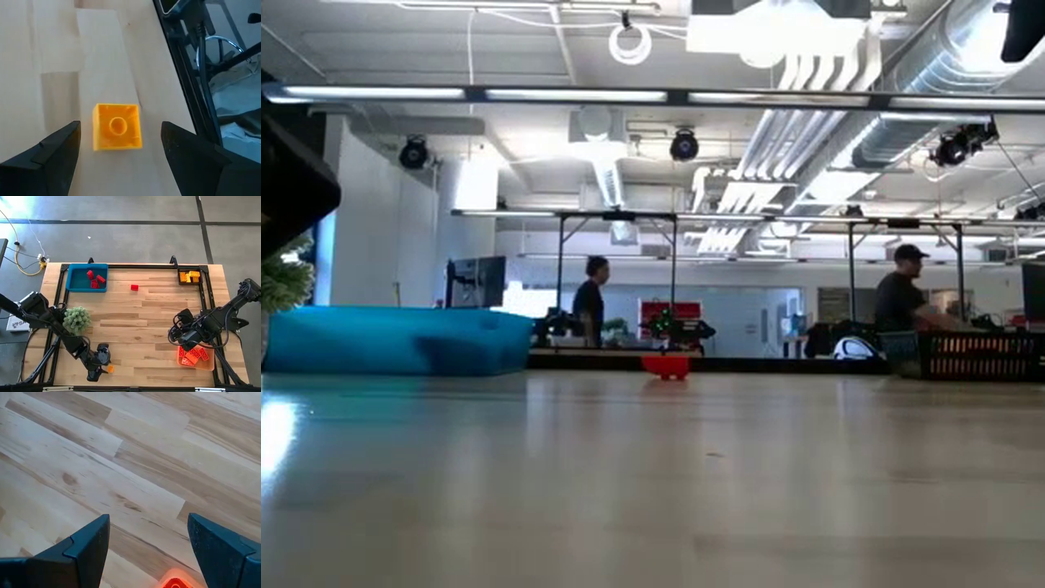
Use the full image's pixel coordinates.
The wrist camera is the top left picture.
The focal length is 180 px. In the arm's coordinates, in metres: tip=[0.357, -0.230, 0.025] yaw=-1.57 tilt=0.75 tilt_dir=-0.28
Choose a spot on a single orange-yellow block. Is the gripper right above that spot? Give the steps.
Single orange-yellow block: at (118, 127)
Spot straight below the gripper: (115, 135)
Offset right in the picture ≈ 0.002 m
Offset up in the picture ≈ 0.006 m
Picture right, in the arm's axes = (cos(yaw), sin(yaw)) = (cos(-1.57), sin(-1.57)) = (0.001, -1.000)
Picture up, in the arm's axes = (-sin(yaw), cos(yaw)) = (1.000, 0.001)
Move = offset right × picture right + offset up × picture up = 0.002 × (0.001, -1.000) + 0.006 × (1.000, 0.001) = (0.006, -0.002) m
Goal = tip + move = (0.357, -0.230) + (0.006, -0.002) = (0.363, -0.232) m
Length of the move = √(0.006² + (-0.002)²) = 0.006 m
Lined up (within 0.02 m)? 0.006 < 0.02, so yes
